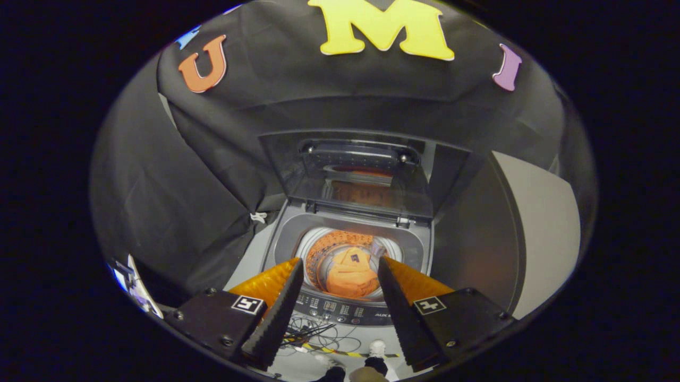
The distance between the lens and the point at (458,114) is 0.41 m.
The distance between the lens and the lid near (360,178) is 0.30 m.
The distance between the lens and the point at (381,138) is 0.23 m.
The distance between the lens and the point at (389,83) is 0.38 m.
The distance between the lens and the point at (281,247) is 0.35 m.
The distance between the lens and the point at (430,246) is 0.31 m.
